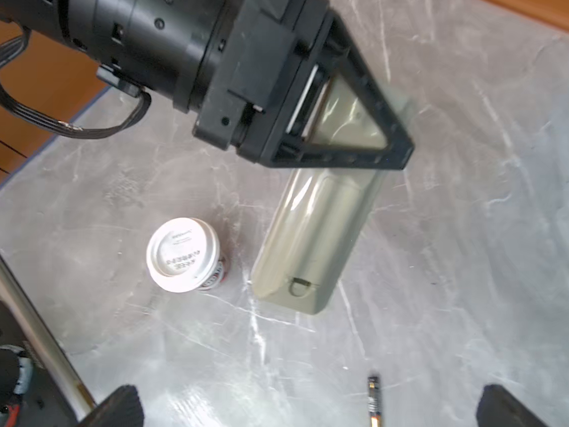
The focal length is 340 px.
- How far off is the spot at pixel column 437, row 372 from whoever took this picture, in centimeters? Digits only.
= 32.1
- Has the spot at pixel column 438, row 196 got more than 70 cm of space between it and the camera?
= No.
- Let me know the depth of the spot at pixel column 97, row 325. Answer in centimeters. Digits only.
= 42.7
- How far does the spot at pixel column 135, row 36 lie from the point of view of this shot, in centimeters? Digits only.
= 13.2
